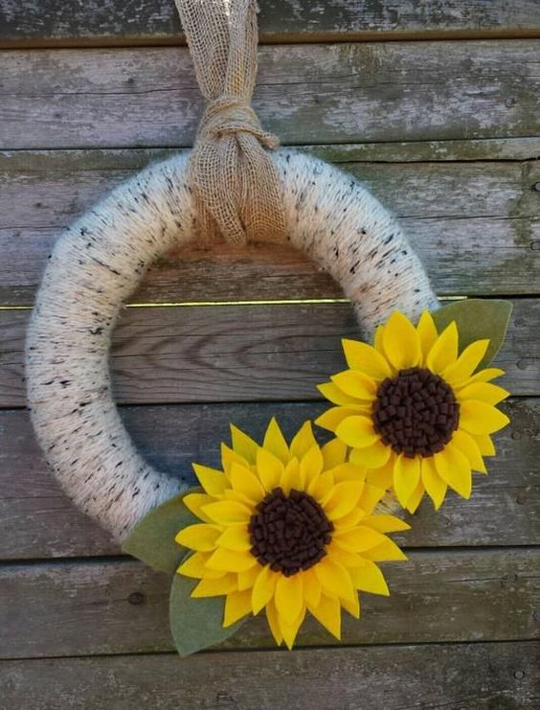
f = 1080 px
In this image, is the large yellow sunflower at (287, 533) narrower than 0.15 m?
no
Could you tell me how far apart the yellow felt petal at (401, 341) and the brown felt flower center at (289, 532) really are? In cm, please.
18.5
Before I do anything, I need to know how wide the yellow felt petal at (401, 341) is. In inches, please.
1.2
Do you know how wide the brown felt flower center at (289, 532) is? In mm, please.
70
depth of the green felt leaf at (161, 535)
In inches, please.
36.8
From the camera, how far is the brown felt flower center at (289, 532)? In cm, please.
89.4
